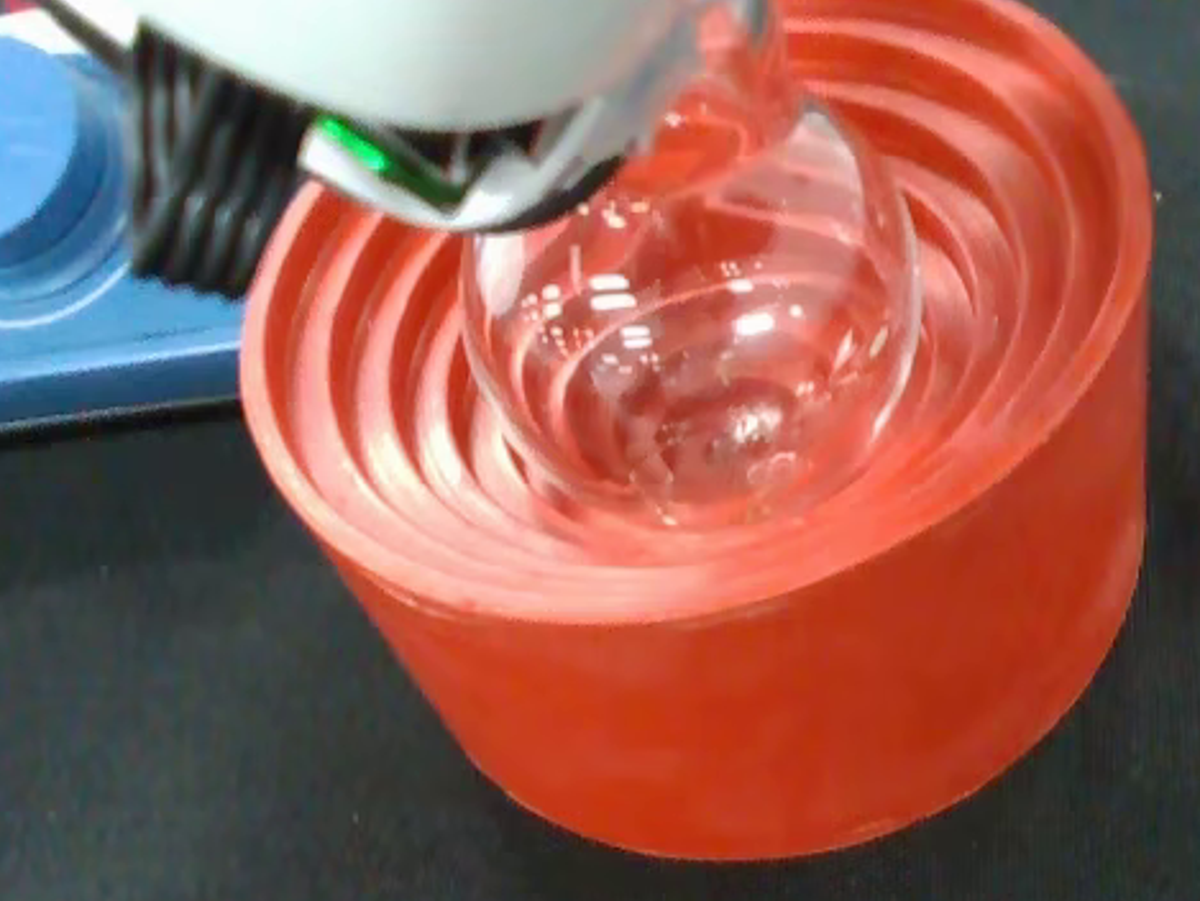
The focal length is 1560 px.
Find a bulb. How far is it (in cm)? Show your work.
Pixel: (692, 351)
Edge pixels: (534, 481), (876, 157)
Span in pixels = √((876 − 534)² + (481 − 157)²) = 471 px
Actual span ≈ 4.8 cm
Depth = focal length × actual span ÷ span in pixels = 1560 × 4.8 ÷ 471 = 15.9 cm
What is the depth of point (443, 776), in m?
0.19
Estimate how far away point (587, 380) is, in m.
0.16
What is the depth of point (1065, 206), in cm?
15.6
